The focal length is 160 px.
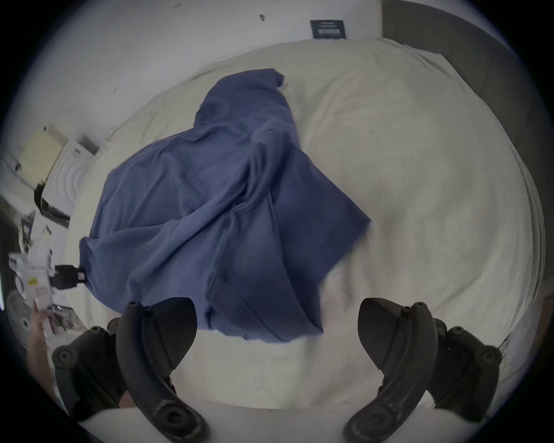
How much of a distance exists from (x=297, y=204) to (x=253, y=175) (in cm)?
5.7

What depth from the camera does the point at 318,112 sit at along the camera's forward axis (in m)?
0.186

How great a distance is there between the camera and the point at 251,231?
152 mm

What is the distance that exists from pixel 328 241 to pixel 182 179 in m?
0.204

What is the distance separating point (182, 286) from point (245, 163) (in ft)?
0.524

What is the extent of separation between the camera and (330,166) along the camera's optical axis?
15.9 cm

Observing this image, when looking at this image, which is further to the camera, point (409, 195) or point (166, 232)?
point (166, 232)

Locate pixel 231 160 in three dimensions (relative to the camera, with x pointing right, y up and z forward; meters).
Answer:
(-0.055, 0.075, 0.187)

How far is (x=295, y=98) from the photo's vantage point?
0.687 feet

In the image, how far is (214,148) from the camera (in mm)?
205

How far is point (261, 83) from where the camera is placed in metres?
0.201

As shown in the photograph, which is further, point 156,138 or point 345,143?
point 156,138

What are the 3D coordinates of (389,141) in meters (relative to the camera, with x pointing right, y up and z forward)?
(0.137, 0.097, 0.152)

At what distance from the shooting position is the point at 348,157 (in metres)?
0.158

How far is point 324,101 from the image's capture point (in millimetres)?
191

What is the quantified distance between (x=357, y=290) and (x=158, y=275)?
22.2 centimetres

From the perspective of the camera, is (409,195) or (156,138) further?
(156,138)

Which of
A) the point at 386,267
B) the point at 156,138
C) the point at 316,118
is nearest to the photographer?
the point at 386,267

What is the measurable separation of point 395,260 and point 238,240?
145 millimetres

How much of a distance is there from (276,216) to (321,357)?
5.72 inches

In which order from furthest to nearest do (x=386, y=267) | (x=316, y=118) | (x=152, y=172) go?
(x=152, y=172), (x=316, y=118), (x=386, y=267)

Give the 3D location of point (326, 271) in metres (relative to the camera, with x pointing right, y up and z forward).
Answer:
(0.043, -0.043, 0.134)

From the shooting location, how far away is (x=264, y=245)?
0.158m
